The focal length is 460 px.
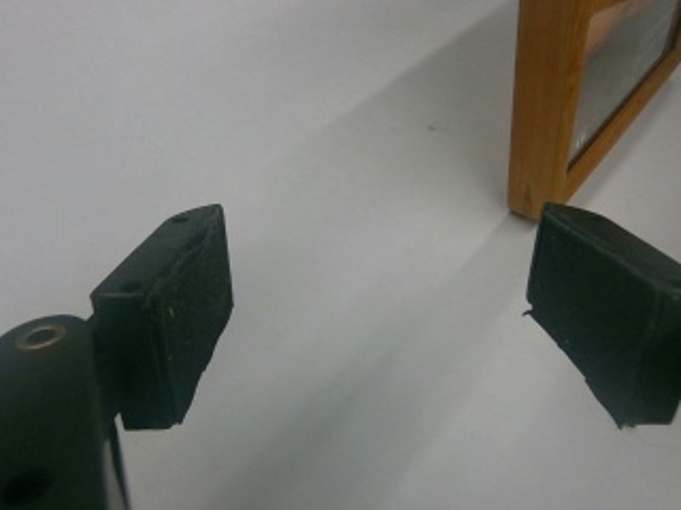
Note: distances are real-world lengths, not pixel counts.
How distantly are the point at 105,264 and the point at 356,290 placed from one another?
9.6 cm

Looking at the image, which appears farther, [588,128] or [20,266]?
[588,128]

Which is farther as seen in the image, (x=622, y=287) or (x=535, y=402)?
(x=535, y=402)

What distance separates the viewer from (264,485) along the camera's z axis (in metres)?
0.145

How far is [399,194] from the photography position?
210mm

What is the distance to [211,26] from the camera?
0.253 m

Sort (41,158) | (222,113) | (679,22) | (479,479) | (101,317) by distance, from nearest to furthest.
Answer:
(101,317) → (479,479) → (41,158) → (222,113) → (679,22)

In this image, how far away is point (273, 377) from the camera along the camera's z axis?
0.532ft

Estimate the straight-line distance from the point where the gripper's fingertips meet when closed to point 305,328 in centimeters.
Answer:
7.5

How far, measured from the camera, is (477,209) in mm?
211

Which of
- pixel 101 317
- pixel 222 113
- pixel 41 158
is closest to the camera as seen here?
pixel 101 317

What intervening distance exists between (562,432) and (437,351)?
5.3cm

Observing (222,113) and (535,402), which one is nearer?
(535,402)

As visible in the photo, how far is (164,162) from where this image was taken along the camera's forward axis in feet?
0.667

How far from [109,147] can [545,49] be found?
181 mm

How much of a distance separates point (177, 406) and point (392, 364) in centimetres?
10.2

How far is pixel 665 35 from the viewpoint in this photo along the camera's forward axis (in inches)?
9.79

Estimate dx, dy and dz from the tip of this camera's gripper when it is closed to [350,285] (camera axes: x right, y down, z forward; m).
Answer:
(-0.003, 0.017, 0.077)

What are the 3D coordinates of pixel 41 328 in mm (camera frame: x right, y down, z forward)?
(-48, 12, 75)

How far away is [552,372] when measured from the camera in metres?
0.175

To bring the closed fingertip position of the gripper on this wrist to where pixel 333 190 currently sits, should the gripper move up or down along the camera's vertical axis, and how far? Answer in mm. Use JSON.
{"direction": "up", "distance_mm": 24}

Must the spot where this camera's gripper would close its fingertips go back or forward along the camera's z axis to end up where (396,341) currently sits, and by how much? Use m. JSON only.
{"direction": "forward", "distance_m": 0.067}

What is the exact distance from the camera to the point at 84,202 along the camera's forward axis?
188 mm

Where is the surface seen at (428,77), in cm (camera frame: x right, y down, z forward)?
(4.9, -9.8, 25.3)

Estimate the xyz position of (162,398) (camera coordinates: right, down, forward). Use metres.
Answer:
(-0.030, 0.024, 0.079)

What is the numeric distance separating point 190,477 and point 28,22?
0.782 ft

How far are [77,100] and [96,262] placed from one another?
8.9 cm
